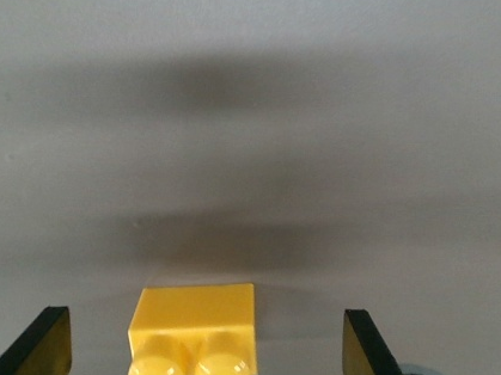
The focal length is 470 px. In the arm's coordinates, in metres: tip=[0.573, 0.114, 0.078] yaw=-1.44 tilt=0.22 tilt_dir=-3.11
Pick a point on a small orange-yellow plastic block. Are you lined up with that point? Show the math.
Small orange-yellow plastic block: at (188, 331)
Spot straight below the gripper: (222, 211)
Error right in the picture: about -0.016 m
Error up in the picture: about -0.047 m
Picture right, in the arm's axes = (cos(yaw), sin(yaw)) = (cos(-1.44), sin(-1.44)) = (0.130, -0.991)
Picture up, in the arm's axes = (-sin(yaw), cos(yaw)) = (0.991, 0.130)
Move = error right * picture right + error up * picture up = -0.016 * (0.130, -0.991) + (-0.047) * (0.991, 0.130) = (-0.049, 0.010) m
Target = tip + move = (0.573, 0.114) + (-0.049, 0.010) = (0.524, 0.124) m
Length of the move = sqrt((-0.049)^2 + 0.010^2) = 0.050 m
Lined up (within 0.02 m)? 0.050 >= 0.02, so no
